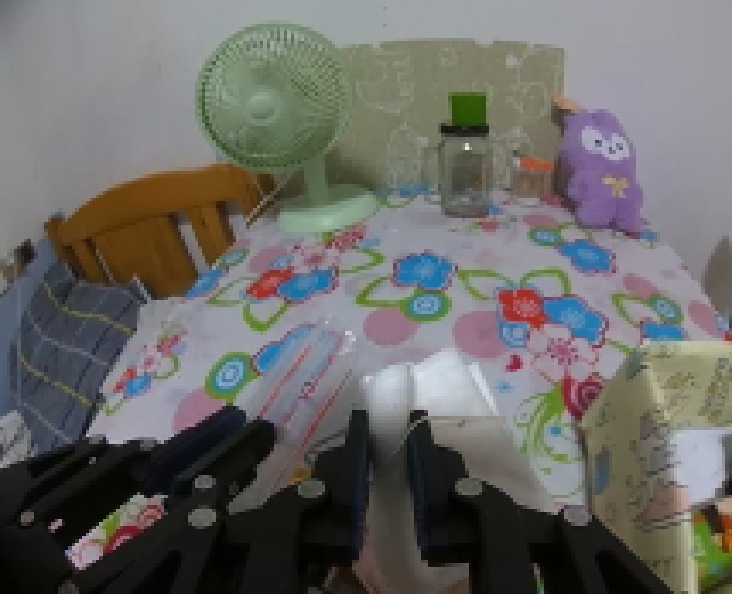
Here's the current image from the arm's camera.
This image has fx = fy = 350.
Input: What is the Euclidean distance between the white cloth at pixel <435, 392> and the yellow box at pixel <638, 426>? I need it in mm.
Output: 107 millimeters.
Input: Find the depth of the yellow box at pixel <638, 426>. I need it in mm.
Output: 120 millimeters.
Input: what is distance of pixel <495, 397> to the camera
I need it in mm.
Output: 246 millimeters.
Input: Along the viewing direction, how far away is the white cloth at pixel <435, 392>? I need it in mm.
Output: 129 millimeters.
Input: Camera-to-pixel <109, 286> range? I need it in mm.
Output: 821 millimeters.
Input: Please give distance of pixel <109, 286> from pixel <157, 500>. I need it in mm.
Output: 872 millimeters.
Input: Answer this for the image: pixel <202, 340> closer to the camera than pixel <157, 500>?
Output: No.
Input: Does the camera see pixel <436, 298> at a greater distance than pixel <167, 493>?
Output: Yes.
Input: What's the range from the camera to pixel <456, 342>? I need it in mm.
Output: 300 millimeters.
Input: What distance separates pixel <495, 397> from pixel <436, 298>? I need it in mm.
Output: 132 millimeters.
